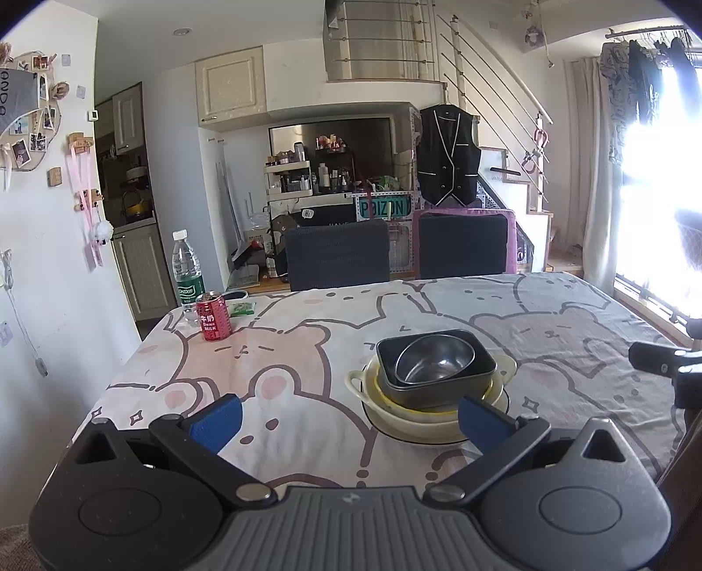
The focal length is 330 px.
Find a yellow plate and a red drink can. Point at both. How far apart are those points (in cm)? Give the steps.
Yellow plate: pixel (386, 398), depth: about 37.7 cm
Red drink can: pixel (213, 316), depth: about 64.2 cm
Offset across the image: about 34.1 cm
Depth offset = 64.2 - 37.7 = 26.5 cm
Straight-line distance = sqrt(offset across the image^2 + depth offset^2) = sqrt(34.1^2 + 26.5^2) = 43.2 cm
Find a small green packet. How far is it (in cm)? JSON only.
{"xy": [242, 308], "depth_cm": 79.5}
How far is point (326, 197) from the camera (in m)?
2.215
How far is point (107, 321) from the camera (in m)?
1.043
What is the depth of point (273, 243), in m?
2.379
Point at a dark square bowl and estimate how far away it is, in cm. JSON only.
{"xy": [431, 396], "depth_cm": 35.2}
